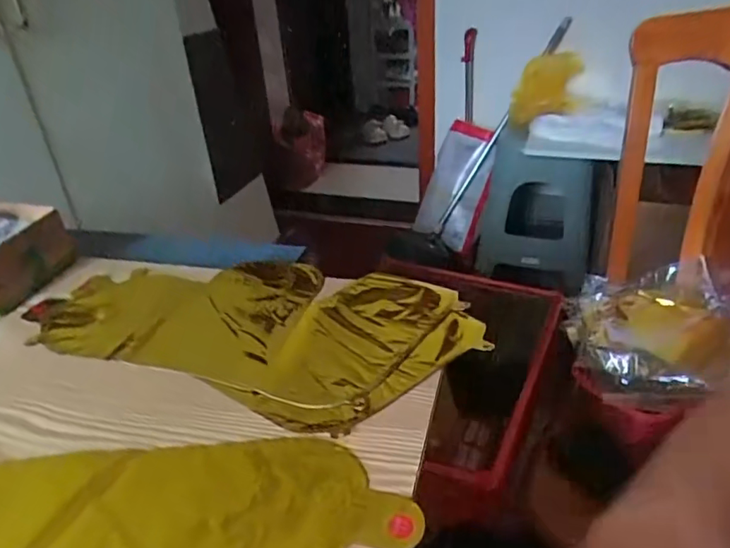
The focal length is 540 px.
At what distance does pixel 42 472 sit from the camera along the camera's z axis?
39.8 cm

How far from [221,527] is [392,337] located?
21.7 centimetres

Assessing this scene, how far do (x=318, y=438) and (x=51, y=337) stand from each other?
326 mm

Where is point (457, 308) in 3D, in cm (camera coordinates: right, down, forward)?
(9.0, 3.4, 52.5)

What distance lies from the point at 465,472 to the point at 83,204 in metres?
0.86

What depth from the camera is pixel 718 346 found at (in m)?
0.76

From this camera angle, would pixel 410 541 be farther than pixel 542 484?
No

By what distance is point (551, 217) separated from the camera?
2.09 m

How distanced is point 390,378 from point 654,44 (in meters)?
0.66

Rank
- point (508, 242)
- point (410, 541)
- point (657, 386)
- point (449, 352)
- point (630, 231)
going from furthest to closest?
point (508, 242), point (630, 231), point (657, 386), point (449, 352), point (410, 541)

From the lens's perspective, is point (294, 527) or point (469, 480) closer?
point (294, 527)

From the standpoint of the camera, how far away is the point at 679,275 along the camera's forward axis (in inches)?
35.27

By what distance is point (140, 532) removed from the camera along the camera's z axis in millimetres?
348

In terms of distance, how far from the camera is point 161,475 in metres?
0.39

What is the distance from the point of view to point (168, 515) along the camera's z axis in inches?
14.01

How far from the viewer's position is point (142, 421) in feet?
1.42

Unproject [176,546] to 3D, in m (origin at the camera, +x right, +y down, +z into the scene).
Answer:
(-0.118, 0.170, 0.338)

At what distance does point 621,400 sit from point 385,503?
515 mm

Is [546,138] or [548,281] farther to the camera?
[548,281]

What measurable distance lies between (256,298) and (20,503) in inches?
10.43

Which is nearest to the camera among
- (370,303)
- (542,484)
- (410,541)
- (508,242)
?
(410,541)

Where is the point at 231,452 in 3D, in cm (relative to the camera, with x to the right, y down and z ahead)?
(-9.8, 13.1, 39.9)

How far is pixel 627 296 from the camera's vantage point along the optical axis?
887 millimetres
